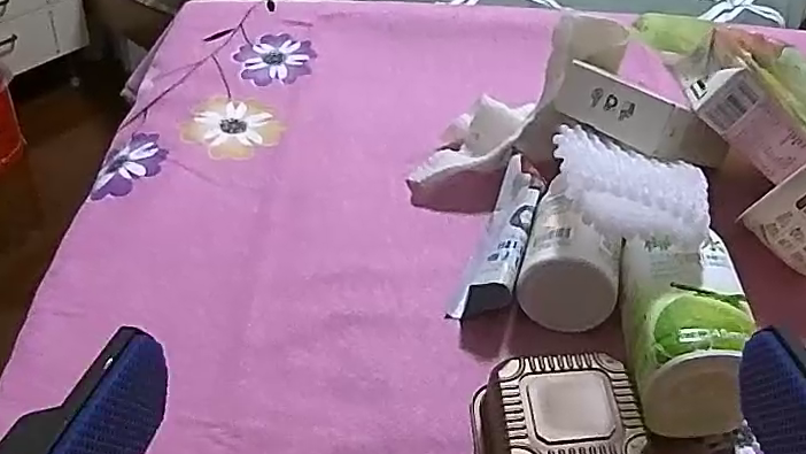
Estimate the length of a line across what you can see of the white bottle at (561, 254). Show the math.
Real size ≈ 4.2 cm
Opposite edges: (528, 245), (617, 271)
Size in the image = √((617 - 528)² + (271 - 245)²) = 93 px
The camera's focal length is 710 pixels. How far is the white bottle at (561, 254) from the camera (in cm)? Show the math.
Distance from the camera = focal length × real size / size in the image = 710 × 4.2 / 93 = 32.1 cm
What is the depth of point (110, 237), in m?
0.365
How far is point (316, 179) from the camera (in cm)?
42.2
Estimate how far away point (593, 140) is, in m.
0.368
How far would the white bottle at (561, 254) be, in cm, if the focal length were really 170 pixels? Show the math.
Distance from the camera = focal length × real size / size in the image = 170 × 4.2 / 93 = 7.7 cm
